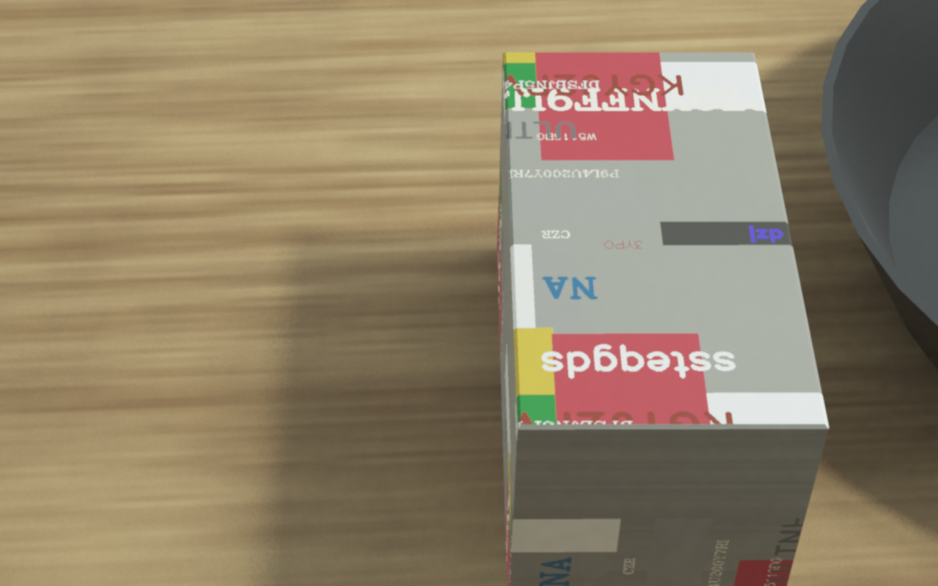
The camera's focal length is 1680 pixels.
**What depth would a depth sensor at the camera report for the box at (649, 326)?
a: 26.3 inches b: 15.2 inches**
b

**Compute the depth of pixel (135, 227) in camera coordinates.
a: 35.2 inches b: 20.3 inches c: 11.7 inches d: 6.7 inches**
b

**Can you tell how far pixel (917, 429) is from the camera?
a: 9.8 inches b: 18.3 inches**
b

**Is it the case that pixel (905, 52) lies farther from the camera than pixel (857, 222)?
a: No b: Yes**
b

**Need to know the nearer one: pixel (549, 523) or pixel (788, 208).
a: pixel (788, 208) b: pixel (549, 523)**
b

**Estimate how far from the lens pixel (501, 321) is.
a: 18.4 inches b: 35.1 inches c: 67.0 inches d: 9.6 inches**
a

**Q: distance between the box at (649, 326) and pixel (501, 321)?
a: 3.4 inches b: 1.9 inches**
a

